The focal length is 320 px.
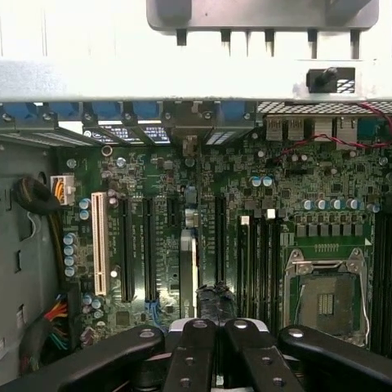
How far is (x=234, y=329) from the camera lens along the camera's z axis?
0.11 metres

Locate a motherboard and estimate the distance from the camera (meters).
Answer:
(265,203), 0.278 meters

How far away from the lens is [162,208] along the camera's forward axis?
0.909 ft

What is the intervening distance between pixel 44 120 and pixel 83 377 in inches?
5.05

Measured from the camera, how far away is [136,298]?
281 millimetres

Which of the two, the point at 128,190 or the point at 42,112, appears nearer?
the point at 42,112

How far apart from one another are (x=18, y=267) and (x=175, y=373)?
0.604ft

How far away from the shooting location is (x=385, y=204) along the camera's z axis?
280 millimetres

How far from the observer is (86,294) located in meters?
0.28

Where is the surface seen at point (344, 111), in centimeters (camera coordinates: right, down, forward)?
(10.9, -6.2, 23.5)

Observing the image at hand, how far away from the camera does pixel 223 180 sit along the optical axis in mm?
278

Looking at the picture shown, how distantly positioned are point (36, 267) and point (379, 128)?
0.996 feet

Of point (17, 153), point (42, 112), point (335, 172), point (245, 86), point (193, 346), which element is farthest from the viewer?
point (335, 172)

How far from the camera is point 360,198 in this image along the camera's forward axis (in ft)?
0.93

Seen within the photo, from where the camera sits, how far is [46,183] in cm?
26.5

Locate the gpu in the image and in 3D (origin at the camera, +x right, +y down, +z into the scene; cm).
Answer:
(187, 273), at (-0.6, 5.1, 20.9)

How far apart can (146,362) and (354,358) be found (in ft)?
0.19

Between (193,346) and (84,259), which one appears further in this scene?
(84,259)

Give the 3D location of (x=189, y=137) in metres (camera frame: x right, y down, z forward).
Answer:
(-0.004, -0.038, 0.208)
